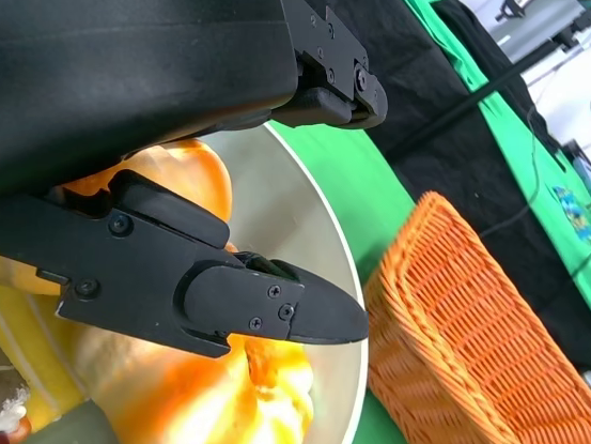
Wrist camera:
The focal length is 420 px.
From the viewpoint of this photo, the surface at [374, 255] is 42.8 centimetres away.
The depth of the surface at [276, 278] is 10.5 centimetres.
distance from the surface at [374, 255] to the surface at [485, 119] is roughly 49.1 centimetres
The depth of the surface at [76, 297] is 8.1 centimetres.
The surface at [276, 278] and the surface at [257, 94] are 4.6 centimetres apart.
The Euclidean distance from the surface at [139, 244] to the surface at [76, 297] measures 1.5 centimetres.
